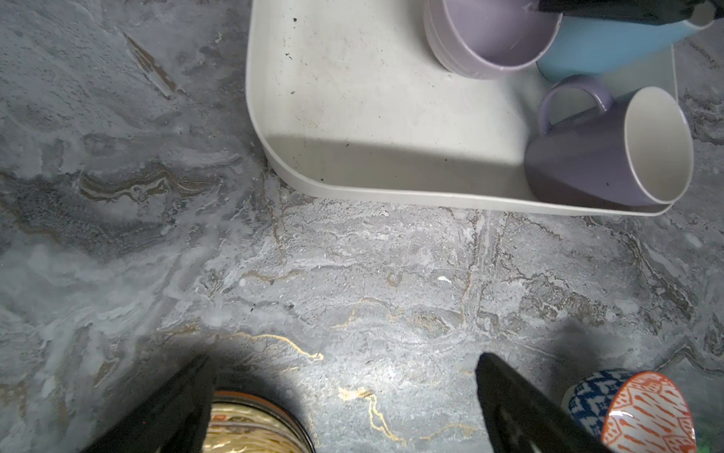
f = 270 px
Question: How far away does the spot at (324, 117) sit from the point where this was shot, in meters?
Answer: The depth is 0.228 meters.

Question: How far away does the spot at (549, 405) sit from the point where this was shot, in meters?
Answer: The depth is 0.073 meters.

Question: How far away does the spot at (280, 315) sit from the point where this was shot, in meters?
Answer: The depth is 0.212 meters.

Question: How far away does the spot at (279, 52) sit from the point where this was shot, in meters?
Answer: The depth is 0.218 meters.

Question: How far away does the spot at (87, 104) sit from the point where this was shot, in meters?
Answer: The depth is 0.176 meters.

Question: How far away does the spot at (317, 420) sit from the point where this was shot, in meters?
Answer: The depth is 0.218 meters.

